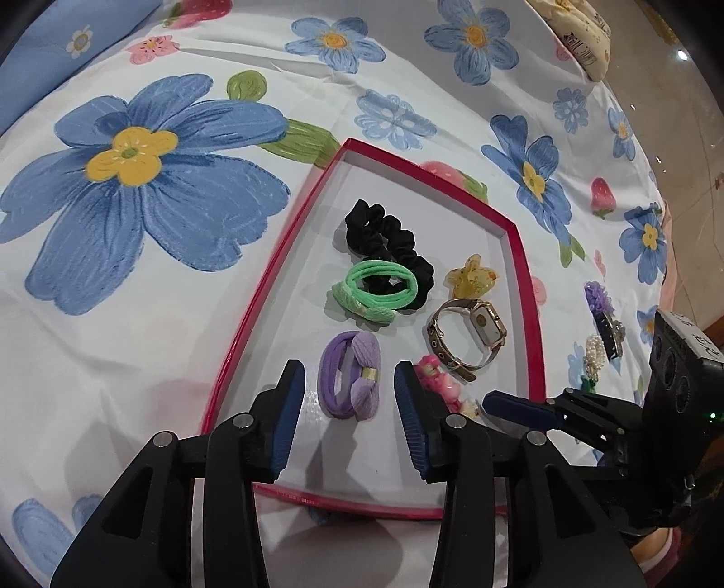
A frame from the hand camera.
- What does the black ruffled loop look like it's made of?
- Fabric
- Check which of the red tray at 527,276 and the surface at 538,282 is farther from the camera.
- The surface at 538,282.
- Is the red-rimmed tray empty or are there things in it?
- Has things in it
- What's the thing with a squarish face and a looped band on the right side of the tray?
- A wristwatch
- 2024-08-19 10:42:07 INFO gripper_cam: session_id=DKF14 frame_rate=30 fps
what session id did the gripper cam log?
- DKF14
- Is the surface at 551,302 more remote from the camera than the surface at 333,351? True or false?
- True.
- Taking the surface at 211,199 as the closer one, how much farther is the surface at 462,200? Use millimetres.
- ~105mm.
